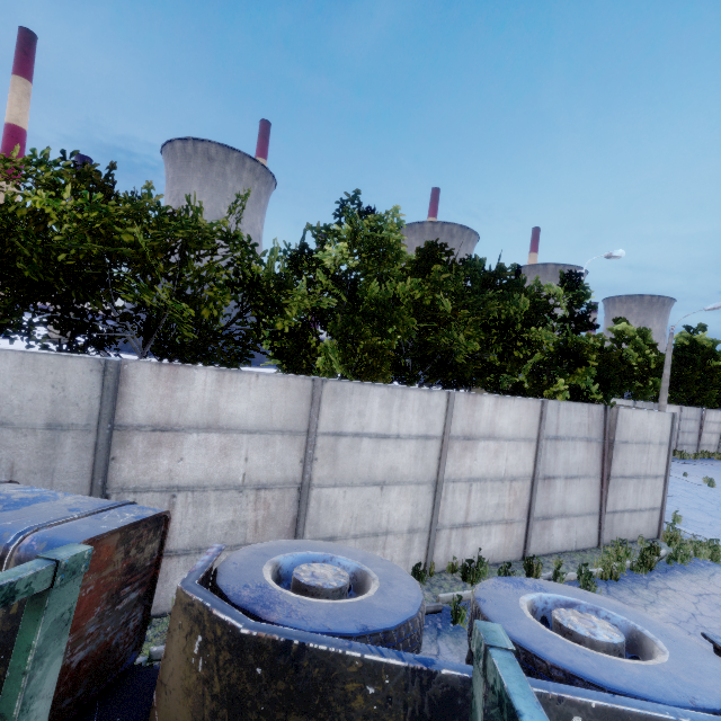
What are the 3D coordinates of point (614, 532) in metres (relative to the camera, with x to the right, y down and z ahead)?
(6.87, 4.64, 9.74)

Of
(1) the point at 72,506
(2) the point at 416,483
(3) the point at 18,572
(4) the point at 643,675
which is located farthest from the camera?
(2) the point at 416,483

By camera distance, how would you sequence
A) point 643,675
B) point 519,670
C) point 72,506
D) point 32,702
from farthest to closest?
point 72,506, point 643,675, point 32,702, point 519,670

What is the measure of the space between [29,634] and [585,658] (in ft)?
7.46

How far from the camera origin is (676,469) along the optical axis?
21125 millimetres

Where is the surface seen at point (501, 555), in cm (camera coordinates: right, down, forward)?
(317, 438, 808)

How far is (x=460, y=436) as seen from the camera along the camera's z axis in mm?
7426

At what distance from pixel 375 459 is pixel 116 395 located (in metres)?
4.19

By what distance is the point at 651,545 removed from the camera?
30.1ft

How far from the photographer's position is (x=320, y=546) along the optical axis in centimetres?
271

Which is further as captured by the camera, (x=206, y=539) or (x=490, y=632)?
(x=206, y=539)

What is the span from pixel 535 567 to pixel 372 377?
5.12 meters

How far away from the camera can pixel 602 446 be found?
9633 mm

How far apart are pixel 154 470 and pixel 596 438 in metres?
10.2

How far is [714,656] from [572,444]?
318 inches

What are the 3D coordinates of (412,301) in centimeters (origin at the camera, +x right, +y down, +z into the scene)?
(157, -178, 1084)

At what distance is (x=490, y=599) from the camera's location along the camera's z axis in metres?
2.21

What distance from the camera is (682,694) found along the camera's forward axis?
155 centimetres

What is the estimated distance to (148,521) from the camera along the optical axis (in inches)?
85.4

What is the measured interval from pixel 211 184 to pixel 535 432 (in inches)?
3262

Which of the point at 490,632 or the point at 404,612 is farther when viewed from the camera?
the point at 404,612

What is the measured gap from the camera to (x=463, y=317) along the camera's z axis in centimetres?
1161

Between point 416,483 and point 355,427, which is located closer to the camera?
point 355,427
